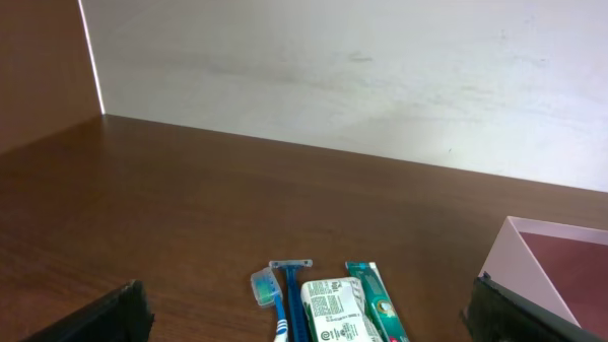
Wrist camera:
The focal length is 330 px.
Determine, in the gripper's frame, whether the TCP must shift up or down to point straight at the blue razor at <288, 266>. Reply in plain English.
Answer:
For pointing at the blue razor at <288, 266>, the required vertical shift in the gripper frame is down.
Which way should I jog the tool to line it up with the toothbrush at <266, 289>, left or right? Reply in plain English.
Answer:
Relative to my fingers, the toothbrush at <266, 289> is on my left.
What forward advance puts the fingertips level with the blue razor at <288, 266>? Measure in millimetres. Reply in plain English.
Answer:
The forward offset of the blue razor at <288, 266> from the gripper's fingertips along the gripper's pointing direction is 200 mm.
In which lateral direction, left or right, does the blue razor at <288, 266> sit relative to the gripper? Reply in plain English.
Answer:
To grasp the blue razor at <288, 266>, the jaws have to slide left.
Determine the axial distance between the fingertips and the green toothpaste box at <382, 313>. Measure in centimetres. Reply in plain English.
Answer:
The axial distance from the jaws to the green toothpaste box at <382, 313> is 14.0 cm.
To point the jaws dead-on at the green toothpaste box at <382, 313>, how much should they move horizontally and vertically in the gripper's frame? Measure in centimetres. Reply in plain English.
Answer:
The alignment correction needed for the green toothpaste box at <382, 313> in gripper coordinates is 6.4 cm right and 16.2 cm down.
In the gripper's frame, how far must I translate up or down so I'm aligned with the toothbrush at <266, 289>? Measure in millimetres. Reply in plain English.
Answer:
In the tool frame, the vertical correction needed to align with the toothbrush at <266, 289> is 158 mm down.
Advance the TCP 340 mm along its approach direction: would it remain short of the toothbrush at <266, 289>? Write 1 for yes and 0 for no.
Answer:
0
